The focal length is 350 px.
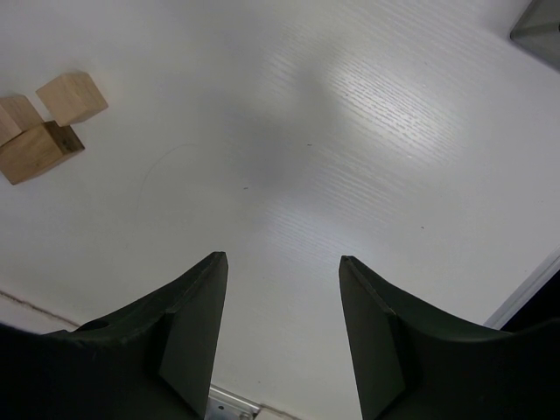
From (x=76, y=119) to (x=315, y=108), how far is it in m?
0.189

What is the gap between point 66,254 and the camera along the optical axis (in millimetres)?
345

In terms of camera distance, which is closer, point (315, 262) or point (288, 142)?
point (288, 142)

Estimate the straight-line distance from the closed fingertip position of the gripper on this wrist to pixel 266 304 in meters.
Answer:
0.214

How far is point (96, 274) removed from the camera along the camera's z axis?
1.155 ft

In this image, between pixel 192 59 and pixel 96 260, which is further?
pixel 96 260

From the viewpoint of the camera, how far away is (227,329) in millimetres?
367

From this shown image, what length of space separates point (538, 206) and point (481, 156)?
0.071 meters

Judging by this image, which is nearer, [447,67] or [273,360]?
[447,67]

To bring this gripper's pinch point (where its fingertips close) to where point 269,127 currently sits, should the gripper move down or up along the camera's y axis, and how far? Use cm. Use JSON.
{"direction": "up", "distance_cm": 9.3}

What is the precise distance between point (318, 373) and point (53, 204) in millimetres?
323

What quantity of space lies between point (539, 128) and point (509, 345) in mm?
297

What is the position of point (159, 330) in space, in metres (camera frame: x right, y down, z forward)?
(-0.028, 0.025, 0.074)

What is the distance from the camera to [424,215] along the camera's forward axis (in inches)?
11.92

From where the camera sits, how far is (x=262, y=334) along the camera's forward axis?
366 mm

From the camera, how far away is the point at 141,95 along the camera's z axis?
0.281m

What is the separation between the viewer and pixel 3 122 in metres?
0.268

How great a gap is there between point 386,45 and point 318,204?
0.135m

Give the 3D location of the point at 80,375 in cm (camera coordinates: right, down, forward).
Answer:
(-3.0, 2.4, 5.0)

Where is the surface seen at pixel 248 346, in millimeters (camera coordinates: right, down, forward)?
(-42, 143, 374)

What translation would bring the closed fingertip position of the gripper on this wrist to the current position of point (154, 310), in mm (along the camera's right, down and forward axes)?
(-30, 2, -63)

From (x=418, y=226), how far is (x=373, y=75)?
135mm

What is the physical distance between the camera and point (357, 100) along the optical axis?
0.888 feet

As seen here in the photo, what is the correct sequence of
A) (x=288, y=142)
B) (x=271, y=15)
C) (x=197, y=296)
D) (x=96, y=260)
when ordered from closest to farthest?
(x=197, y=296) < (x=271, y=15) < (x=288, y=142) < (x=96, y=260)

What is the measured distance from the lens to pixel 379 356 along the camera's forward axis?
0.290 feet

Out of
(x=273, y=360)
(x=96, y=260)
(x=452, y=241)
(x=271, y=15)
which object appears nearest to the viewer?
(x=271, y=15)

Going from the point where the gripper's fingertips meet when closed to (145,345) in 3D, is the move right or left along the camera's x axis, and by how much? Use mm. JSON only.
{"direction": "left", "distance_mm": 25}
